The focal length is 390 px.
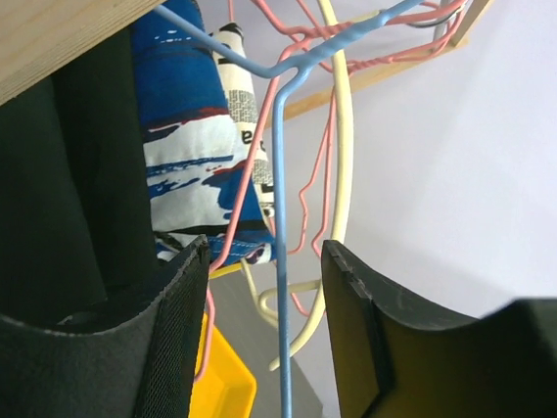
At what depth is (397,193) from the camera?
772mm

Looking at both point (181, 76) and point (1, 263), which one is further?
point (181, 76)

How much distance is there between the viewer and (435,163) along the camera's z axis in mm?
728

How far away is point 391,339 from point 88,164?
22.5cm

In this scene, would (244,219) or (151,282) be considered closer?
(151,282)

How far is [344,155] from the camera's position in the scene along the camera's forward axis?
0.795ft

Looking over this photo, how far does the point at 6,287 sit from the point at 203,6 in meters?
0.656

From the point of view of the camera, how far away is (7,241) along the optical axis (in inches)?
6.95

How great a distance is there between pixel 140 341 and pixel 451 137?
0.734m

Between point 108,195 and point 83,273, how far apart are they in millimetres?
63

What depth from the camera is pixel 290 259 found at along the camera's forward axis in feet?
2.983

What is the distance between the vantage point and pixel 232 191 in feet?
0.910

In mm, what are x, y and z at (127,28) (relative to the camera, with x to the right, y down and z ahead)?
(-105, -125, 262)

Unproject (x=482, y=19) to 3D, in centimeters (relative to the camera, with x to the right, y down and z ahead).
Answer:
(32.9, -30.6, 61.0)

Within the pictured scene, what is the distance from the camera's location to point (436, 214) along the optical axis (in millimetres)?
775

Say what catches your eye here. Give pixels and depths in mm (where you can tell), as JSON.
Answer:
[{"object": "pale wooden rail", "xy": [51, 35], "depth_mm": 107}, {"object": "thin blue wire hanger", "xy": [280, 290]}, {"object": "smooth cream plastic hanger", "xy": [342, 162]}, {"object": "blue-and-white printed cloth", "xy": [183, 153], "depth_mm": 273}, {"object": "matte black trousers", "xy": [51, 192], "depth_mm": 192}]

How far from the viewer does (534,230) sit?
0.743 m

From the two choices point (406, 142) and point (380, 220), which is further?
point (380, 220)
